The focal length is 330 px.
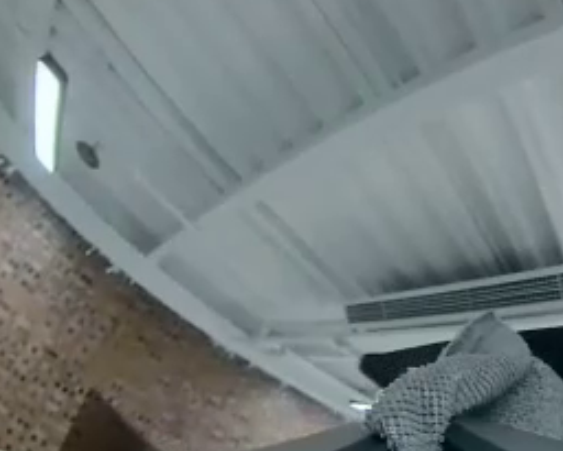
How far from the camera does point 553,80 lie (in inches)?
33.60

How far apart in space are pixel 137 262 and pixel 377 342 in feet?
8.354

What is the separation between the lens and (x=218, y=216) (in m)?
2.495

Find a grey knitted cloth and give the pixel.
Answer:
(465, 383)

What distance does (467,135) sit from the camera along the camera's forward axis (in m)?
1.209

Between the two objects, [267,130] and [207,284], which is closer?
[267,130]

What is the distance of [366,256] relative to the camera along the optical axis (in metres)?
2.150

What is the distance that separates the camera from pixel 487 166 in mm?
1244

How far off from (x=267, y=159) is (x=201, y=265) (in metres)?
1.644

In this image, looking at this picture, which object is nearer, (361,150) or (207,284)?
(361,150)

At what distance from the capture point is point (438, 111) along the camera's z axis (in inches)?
43.91

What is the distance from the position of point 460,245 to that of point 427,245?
0.661 ft

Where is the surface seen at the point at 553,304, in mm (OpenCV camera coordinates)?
(1346, 419, 1271)

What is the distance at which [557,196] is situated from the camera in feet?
3.651

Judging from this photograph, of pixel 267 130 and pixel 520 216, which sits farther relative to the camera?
pixel 267 130

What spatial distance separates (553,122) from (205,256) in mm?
2825

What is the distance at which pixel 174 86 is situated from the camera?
1966 millimetres

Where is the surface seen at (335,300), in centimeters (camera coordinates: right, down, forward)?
(42.0, 61.8, 272.5)
